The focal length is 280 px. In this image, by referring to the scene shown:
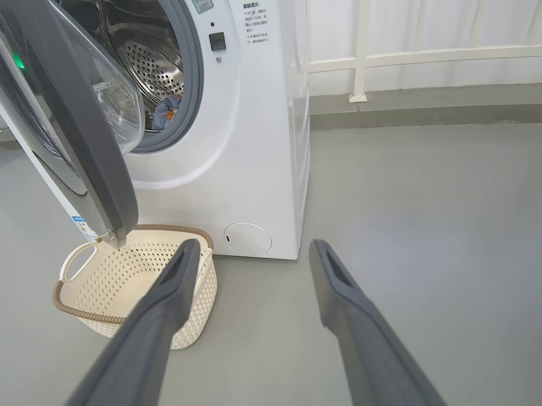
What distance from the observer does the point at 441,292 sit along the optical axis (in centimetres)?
53.9

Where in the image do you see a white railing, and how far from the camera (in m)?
[449, 54], 1.052 m

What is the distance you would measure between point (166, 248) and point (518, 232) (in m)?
0.764

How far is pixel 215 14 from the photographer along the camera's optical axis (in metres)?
0.353

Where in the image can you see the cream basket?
(132, 270)

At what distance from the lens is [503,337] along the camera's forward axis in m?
0.465

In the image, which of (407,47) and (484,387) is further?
(407,47)

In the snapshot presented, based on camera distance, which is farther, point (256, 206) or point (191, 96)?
point (256, 206)

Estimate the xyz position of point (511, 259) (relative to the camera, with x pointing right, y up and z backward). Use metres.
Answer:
(0.474, -0.111, -0.582)

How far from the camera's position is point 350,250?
0.643 meters

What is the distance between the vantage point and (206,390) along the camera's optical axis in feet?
1.426

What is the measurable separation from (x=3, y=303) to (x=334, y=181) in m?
0.943

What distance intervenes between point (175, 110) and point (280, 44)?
325mm

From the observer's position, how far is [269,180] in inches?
19.21

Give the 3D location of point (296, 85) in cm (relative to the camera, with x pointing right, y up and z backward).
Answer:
(4.2, 19.7, -47.2)

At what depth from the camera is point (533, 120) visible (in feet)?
3.378

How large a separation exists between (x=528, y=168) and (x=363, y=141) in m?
0.465

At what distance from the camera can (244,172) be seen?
0.486 meters

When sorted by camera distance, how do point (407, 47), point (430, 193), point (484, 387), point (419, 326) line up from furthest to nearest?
point (407, 47) > point (430, 193) > point (419, 326) > point (484, 387)
